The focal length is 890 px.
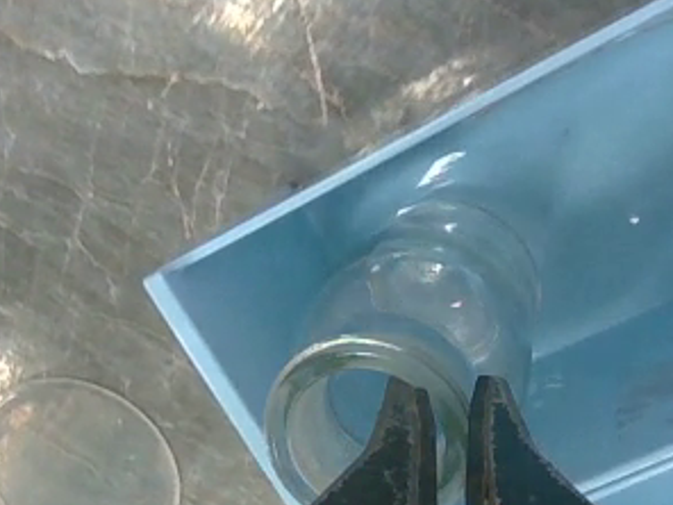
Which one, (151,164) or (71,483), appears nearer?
(151,164)

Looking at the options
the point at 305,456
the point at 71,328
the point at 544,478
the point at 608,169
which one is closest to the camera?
the point at 544,478

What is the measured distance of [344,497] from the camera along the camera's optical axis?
94mm

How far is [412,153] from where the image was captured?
0.220 m

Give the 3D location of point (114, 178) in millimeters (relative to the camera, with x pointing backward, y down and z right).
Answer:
(-244, -19, -57)

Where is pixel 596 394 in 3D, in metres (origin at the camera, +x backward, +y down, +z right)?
(-0.194, 0.032, 0.058)

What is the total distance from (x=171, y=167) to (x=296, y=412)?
0.339 ft

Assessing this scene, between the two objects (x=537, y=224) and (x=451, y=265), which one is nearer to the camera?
(x=451, y=265)

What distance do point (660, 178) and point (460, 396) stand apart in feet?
0.338

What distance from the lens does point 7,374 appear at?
0.272 m

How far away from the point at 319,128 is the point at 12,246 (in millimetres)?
94

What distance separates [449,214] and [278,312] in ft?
0.160

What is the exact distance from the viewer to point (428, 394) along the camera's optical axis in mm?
134

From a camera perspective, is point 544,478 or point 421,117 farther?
point 421,117

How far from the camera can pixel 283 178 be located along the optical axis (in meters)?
0.233

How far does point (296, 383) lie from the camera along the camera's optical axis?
0.503ft

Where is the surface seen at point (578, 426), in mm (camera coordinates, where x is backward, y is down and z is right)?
(-185, 37, 52)

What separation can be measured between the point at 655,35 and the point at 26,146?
0.163 m

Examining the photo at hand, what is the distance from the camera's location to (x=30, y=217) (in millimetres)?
253

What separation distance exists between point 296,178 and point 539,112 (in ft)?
0.211

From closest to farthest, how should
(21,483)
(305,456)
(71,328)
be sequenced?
(305,456) < (71,328) < (21,483)

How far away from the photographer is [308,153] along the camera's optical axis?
230 mm

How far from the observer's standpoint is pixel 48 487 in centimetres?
28.3
